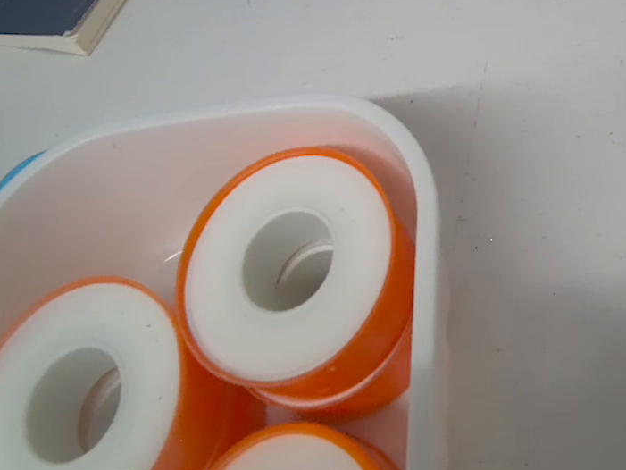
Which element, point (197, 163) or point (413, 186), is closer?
point (413, 186)

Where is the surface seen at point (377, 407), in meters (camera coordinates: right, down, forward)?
(0.023, 0.053, 0.206)

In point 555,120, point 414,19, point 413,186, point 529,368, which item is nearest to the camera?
point 413,186

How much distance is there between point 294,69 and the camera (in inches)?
12.08

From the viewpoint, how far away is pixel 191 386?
192 millimetres

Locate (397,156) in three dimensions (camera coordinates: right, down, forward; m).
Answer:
(0.027, -0.022, 0.180)

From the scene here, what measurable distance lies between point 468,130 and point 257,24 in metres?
0.141

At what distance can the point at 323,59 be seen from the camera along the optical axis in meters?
0.301

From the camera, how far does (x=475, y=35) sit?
0.269 metres

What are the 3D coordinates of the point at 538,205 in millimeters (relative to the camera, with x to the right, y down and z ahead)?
(88, -10, 220)

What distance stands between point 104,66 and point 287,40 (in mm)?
111

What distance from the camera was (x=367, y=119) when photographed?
0.619 ft

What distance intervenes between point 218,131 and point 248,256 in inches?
1.86

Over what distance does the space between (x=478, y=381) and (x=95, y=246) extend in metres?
0.156

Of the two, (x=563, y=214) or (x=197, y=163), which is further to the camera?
(x=197, y=163)

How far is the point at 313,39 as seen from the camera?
311 mm

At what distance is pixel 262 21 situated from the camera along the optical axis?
0.332 meters

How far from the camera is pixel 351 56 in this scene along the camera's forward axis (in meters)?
0.294

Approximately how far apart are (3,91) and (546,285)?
1.074 ft

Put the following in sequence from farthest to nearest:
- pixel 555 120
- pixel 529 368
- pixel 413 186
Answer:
pixel 555 120
pixel 529 368
pixel 413 186

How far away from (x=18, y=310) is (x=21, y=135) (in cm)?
15.2

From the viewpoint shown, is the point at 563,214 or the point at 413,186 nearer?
the point at 413,186

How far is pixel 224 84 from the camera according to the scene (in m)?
0.321
